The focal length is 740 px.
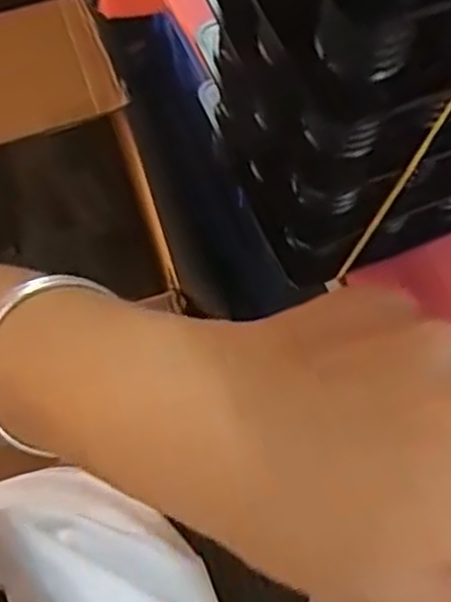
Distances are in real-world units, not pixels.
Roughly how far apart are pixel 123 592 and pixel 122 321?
0.793ft

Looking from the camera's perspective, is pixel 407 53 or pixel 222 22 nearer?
pixel 407 53

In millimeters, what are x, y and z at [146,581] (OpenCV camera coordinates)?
(-44, 158, 423)

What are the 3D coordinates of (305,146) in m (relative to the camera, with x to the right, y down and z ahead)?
(0.024, -0.047, 0.225)

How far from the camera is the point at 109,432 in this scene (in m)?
0.201

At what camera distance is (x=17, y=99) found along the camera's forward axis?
103.2 centimetres

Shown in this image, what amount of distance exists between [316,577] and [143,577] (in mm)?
255

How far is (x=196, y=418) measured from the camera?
0.190 m

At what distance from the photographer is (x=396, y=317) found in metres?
0.195

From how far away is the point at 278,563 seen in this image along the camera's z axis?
19.4 cm

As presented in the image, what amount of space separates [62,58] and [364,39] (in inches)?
33.61

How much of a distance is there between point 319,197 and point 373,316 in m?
0.057

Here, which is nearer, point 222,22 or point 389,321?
point 389,321

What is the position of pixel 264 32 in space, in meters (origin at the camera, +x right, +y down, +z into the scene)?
(0.012, -0.079, 0.219)

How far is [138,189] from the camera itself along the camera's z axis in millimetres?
839

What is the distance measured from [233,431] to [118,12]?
0.446 m

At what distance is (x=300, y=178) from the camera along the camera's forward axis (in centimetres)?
23.9

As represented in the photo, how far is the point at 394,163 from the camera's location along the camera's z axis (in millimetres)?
212

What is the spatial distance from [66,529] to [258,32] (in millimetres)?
325

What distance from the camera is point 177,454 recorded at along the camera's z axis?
0.634 feet
